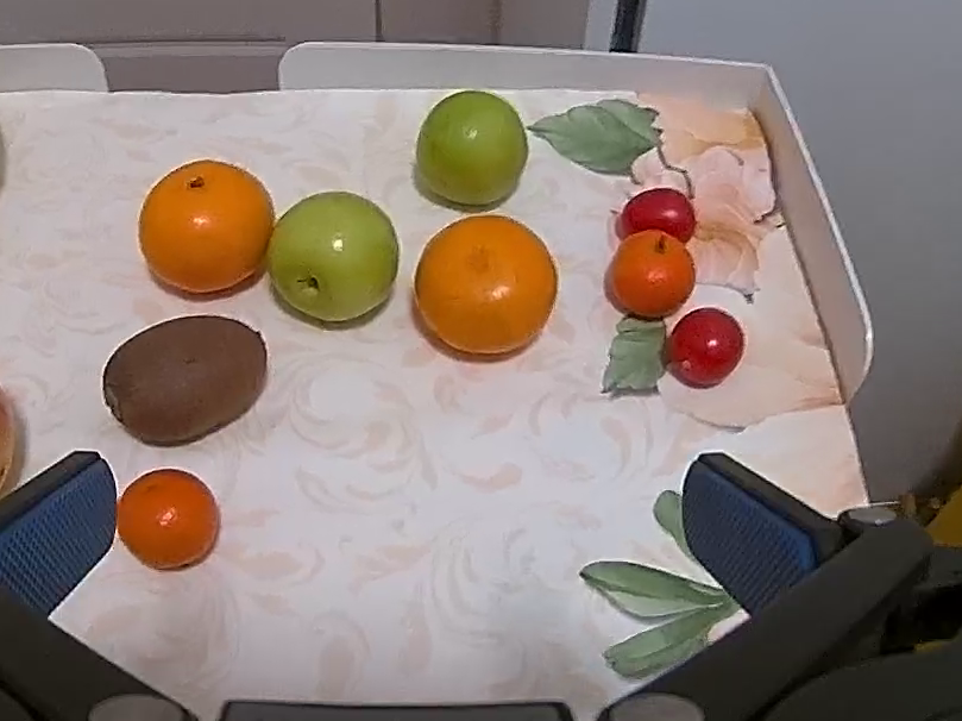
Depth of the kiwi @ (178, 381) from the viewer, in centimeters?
32.3
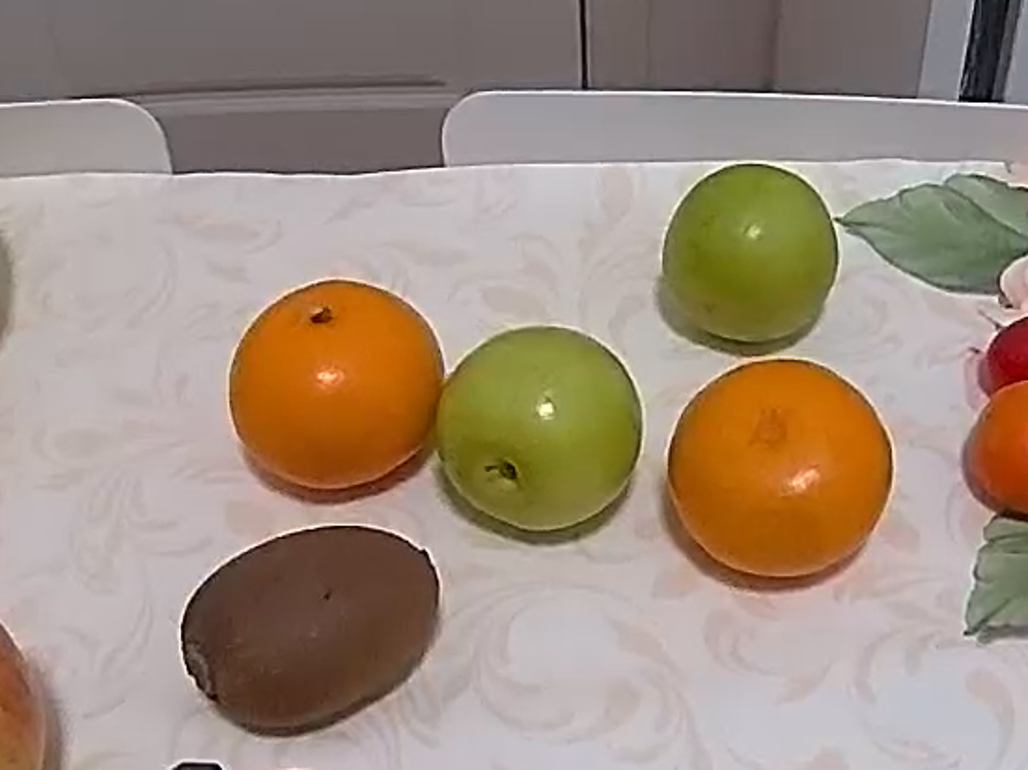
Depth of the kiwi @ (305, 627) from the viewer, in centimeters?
32.0
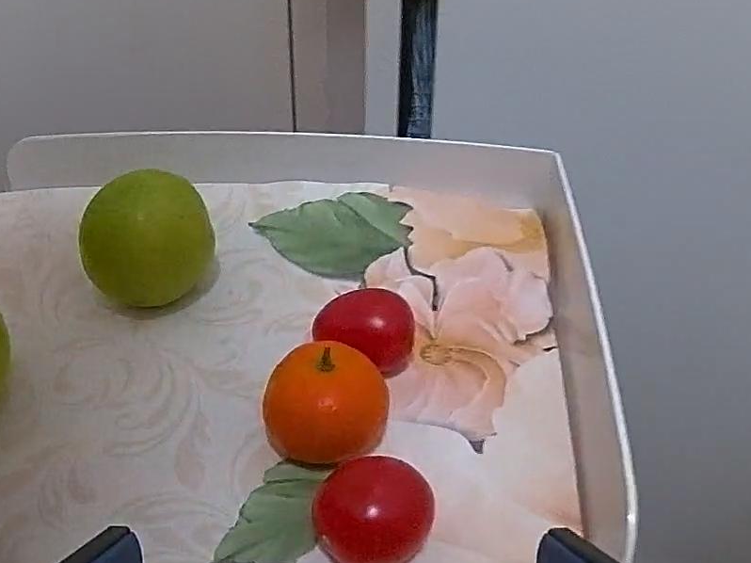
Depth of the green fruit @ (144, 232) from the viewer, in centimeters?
24.6
